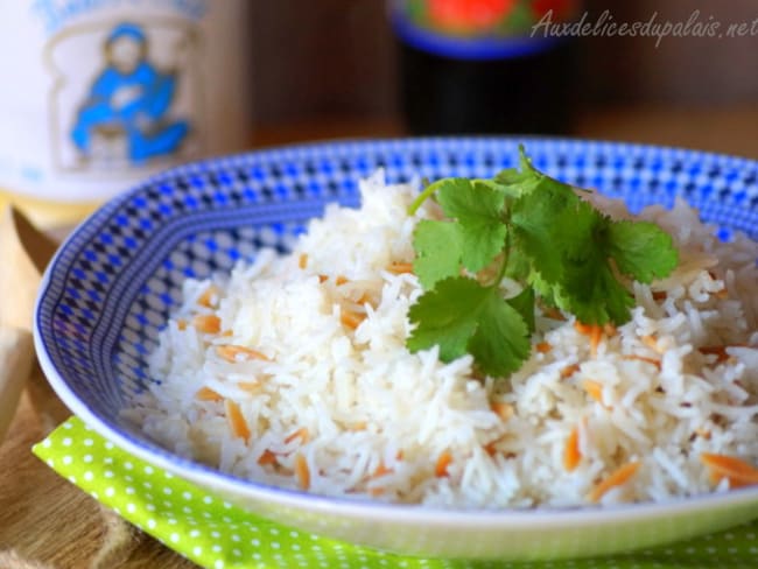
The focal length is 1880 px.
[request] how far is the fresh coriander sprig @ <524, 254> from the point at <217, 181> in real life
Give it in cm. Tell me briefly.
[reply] Roughly 15.3 centimetres in a straight line.
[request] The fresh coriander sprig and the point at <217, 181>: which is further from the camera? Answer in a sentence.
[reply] The farther one is the point at <217, 181>.
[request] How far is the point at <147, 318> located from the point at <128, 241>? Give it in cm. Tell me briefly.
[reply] Roughly 2.9 centimetres in a straight line.
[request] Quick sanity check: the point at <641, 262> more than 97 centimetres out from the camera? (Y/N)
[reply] N
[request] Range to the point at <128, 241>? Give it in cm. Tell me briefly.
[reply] 57.2 centimetres from the camera.
